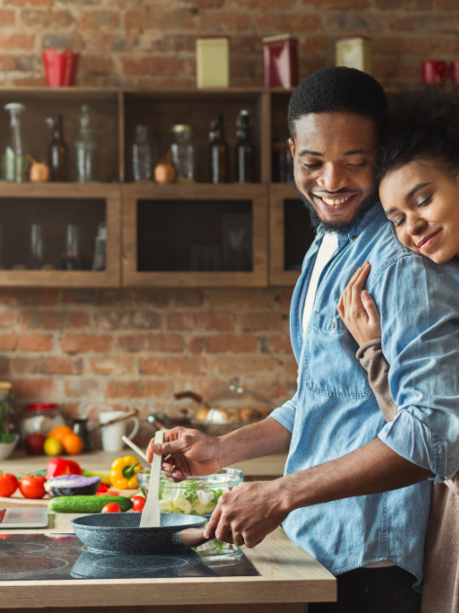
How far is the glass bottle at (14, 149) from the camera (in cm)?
293.1
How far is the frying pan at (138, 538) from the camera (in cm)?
136.3
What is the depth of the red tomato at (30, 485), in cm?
202.9
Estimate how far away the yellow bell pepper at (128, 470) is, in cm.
221.7
